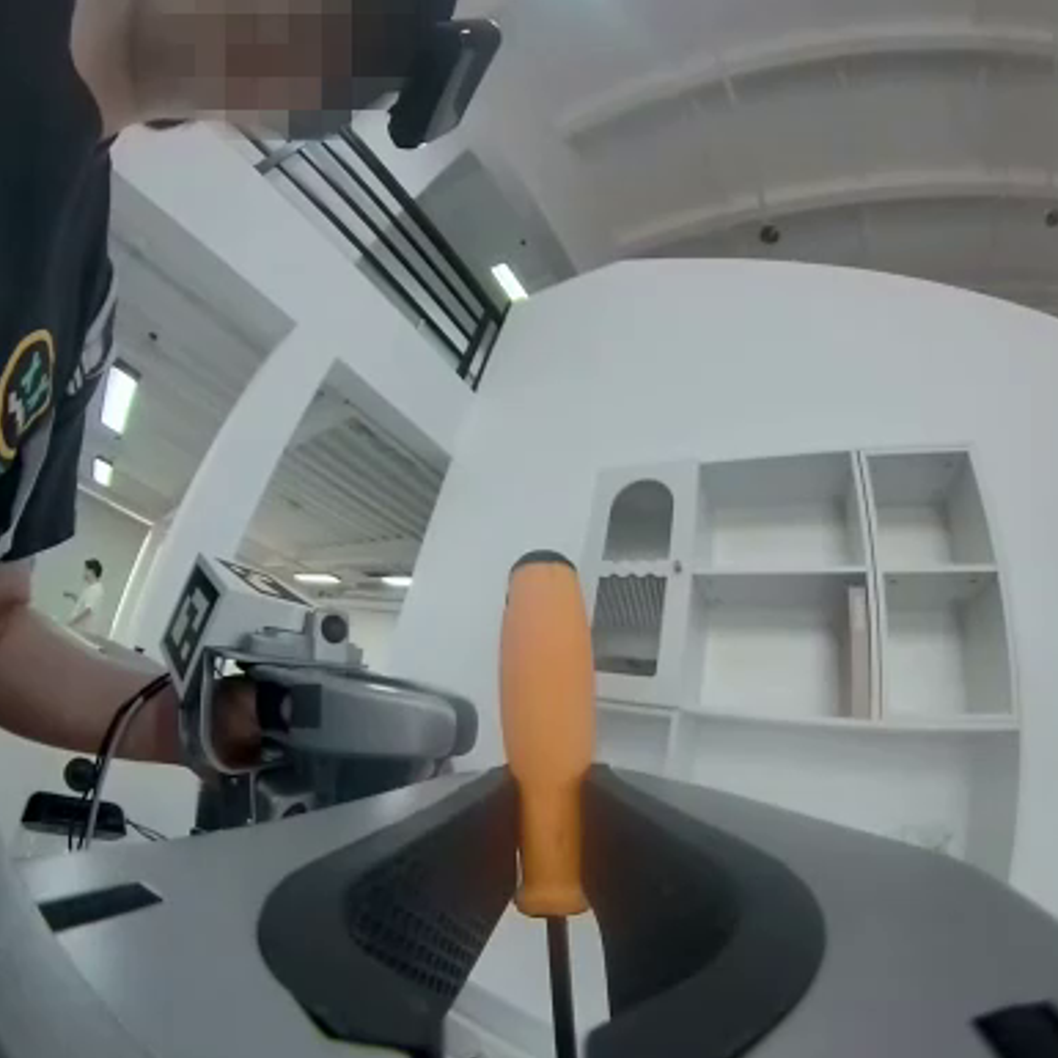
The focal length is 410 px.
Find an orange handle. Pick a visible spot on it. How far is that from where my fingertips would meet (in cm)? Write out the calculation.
Where the fingertips would meet: pixel (542, 759), depth ≈ 10.7 cm
Orange handle: pixel (548, 647), depth ≈ 11.2 cm
Forward = object depth − fingertip depth = 11.2 − 10.7 = 0.5 cm
Right of the fingertips ≈ 0.1 cm
Down from the fingertips ≈ -3.0 cm
Total distance = √(forward² + right² + down²) = √(0.5² + 0.1² + (-3.0)²) = 3.0 cm
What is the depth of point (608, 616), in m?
1.046
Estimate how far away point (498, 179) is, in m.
3.317
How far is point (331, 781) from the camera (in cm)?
19.0
